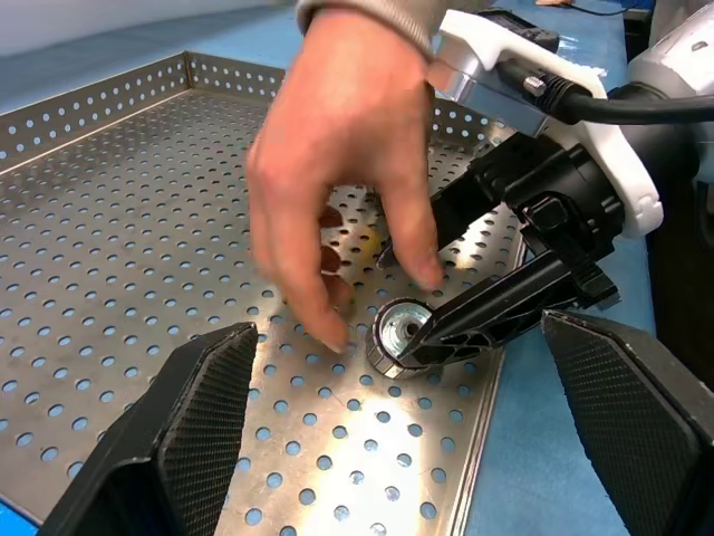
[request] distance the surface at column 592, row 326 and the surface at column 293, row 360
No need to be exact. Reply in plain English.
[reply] Close to 151 millimeters.
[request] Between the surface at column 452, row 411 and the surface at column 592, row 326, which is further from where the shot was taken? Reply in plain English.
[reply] The more distant is the surface at column 452, row 411.
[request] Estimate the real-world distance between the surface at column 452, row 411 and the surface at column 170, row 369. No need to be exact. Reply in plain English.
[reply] Somewhere around 149 millimeters.
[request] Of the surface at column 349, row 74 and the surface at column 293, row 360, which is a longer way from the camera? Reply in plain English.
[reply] Probably the surface at column 293, row 360.
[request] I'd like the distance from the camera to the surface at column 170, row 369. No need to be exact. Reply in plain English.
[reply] Roughly 78 millimeters.
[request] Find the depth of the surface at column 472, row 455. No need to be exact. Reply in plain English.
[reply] Depth: 183 millimeters.
